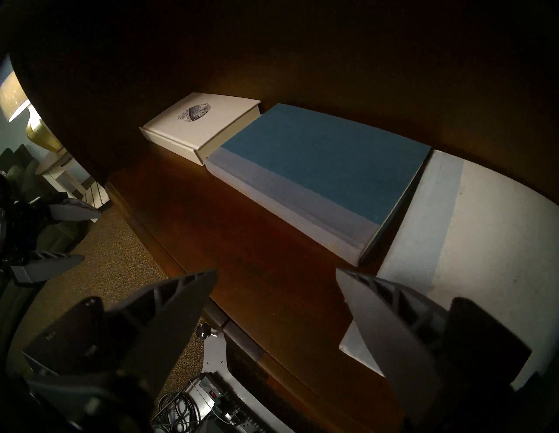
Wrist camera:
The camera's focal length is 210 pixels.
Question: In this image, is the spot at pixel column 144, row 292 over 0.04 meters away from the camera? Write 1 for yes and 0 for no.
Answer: 1

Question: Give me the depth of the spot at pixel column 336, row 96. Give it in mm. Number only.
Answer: 274

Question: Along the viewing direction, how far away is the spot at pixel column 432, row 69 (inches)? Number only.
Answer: 7

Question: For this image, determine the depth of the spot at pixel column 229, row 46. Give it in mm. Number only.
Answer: 317

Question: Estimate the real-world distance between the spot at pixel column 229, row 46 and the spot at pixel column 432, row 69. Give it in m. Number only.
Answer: 0.30

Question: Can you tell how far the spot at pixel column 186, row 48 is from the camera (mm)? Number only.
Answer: 377

